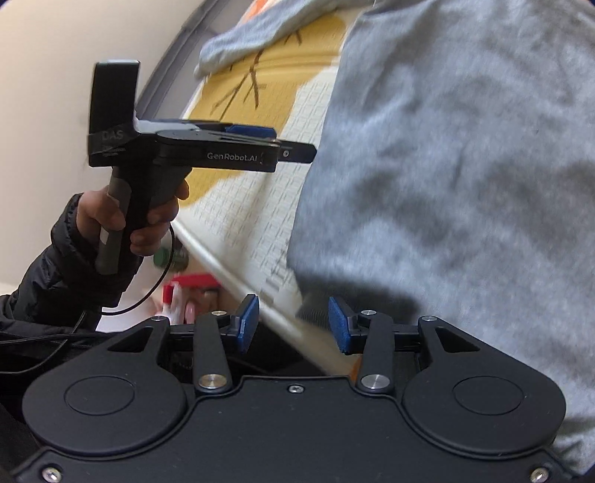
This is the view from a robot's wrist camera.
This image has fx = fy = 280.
Question: Estimate depth: the sweatshirt near <465, 148>. Use metres. Just the number.
Answer: 0.177

Question: Estimate depth: pixel <506, 348>. Use metres. Just the number.
Answer: 0.136

Question: Estimate depth: pixel <298, 113>. Use metres. Just the number.
Answer: 0.291

Question: Estimate depth: pixel <337, 175>. Use metres. Just the number.
Answer: 0.224

Question: Estimate depth: pixel <443, 83>. Use metres. Just the number.
Answer: 0.190

Question: Estimate depth: pixel <536, 232>. Use metres. Just the number.
Answer: 0.138

